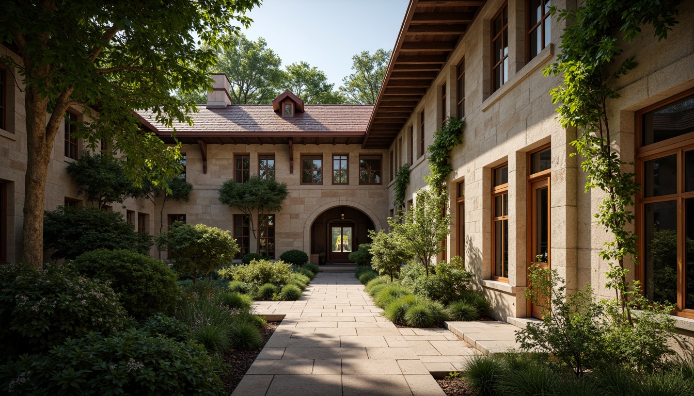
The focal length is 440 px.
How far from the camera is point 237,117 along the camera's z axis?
19.0 m

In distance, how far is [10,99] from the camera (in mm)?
9180

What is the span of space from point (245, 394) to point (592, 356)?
9.83ft

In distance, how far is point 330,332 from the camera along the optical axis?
21.3ft

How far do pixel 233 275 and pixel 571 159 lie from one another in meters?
8.71

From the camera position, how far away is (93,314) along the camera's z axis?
4.05m

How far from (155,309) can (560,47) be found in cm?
597

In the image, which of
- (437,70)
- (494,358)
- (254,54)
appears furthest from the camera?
(254,54)

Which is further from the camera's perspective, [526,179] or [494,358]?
[526,179]

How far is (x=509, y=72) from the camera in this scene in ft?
22.4

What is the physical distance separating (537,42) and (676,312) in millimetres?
4003

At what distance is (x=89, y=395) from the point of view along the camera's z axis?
282 centimetres

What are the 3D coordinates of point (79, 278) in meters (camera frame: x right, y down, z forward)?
(-2.78, 0.84, 4.56)

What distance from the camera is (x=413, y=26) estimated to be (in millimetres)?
8336

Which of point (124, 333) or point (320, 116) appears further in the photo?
point (320, 116)

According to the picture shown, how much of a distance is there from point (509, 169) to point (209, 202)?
1426 centimetres

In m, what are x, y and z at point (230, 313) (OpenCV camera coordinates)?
(-1.77, 1.75, 6.62)

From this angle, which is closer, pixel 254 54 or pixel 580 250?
pixel 580 250

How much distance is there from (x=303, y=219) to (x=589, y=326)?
15.3m

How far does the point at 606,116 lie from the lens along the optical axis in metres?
4.49

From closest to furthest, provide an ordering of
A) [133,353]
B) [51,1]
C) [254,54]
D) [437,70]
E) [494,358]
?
[133,353] → [494,358] → [51,1] → [437,70] → [254,54]

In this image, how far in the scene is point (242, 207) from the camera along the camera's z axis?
17.9 metres

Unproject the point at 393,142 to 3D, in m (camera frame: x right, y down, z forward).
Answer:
(1.88, -2.26, 17.86)
